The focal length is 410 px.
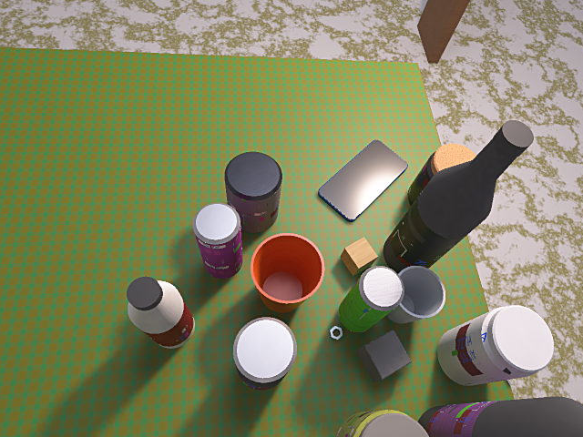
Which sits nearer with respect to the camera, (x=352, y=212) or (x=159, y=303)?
(x=159, y=303)

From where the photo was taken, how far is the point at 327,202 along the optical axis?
25.35 inches

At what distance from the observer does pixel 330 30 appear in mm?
2025

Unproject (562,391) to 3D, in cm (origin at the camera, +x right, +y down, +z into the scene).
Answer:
(93.7, 59.8, 134.9)

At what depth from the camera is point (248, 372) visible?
1.369 feet

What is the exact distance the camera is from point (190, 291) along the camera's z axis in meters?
0.572

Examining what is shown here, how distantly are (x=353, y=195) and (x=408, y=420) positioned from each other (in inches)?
13.51

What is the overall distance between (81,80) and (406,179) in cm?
56.6

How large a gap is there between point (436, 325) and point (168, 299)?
372mm

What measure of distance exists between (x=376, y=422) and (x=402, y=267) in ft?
0.768

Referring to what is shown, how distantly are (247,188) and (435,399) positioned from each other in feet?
1.225

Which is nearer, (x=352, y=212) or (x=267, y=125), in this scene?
(x=352, y=212)

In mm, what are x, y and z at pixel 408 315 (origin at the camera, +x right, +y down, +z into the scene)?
(147, 122, 504)

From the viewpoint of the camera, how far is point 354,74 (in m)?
0.779

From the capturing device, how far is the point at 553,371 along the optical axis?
4.511ft

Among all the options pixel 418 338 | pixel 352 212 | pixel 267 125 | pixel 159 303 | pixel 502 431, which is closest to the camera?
pixel 502 431

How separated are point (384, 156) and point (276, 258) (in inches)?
10.88

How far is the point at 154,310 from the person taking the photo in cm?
41.5

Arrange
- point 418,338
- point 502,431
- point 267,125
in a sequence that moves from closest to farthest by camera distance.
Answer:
point 502,431, point 418,338, point 267,125

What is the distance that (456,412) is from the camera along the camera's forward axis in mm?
433

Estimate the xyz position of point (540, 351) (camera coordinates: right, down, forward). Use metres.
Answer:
(0.267, 0.143, 0.420)

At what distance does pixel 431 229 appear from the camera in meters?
0.474
